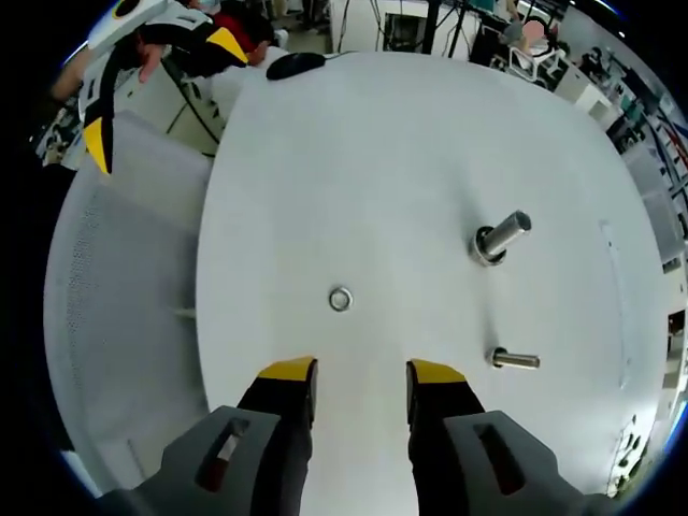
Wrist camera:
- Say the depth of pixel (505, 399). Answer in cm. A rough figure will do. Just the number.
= 15
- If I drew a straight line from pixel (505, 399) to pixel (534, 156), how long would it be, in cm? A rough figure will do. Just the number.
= 33
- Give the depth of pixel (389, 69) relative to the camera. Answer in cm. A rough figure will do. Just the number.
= 29
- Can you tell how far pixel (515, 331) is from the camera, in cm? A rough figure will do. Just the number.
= 17
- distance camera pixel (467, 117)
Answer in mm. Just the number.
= 251
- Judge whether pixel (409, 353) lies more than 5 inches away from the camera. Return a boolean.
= True
